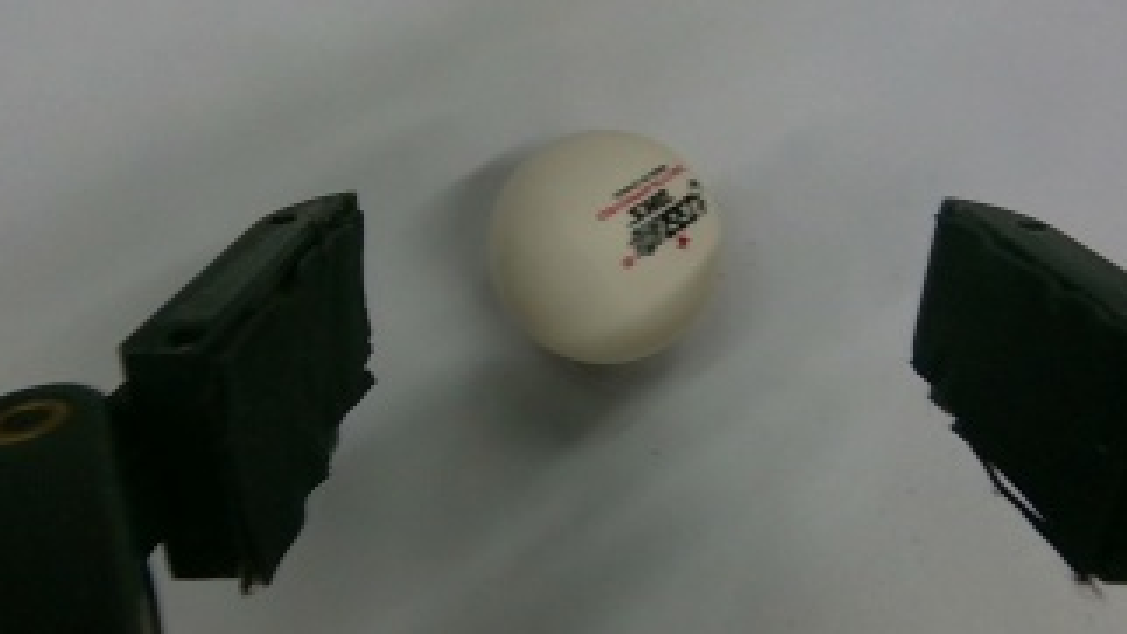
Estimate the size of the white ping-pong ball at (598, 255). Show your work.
Real size ~ 3.7 cm
Edges: (573, 357), (629, 133)
Size in the image = sqrt((629 - 573)**2 + (357 - 133)**2) = 231 px
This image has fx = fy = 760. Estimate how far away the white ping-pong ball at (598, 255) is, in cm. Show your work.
Depth = focal length * real size / size in the image = 760 * 3.7 / 231 = 12.2 cm
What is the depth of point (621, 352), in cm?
12.1
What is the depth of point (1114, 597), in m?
0.140
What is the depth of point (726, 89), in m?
0.160
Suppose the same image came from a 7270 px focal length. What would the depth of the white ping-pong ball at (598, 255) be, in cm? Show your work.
Depth = focal length * real size / size in the image = 7270 * 3.7 / 231 = 116.4 cm
